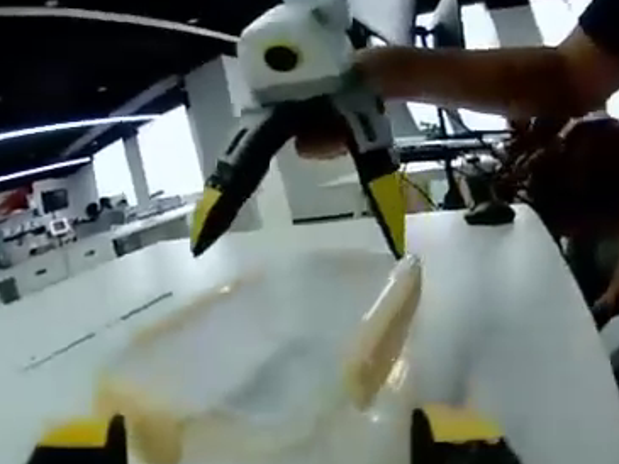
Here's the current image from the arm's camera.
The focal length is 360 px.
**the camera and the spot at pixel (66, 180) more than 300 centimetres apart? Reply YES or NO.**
YES

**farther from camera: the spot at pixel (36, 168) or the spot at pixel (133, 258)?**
spot at pixel (36, 168)

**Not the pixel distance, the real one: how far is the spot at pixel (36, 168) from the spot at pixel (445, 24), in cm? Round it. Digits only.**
626

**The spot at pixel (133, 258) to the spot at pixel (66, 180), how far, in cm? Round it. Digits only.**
562

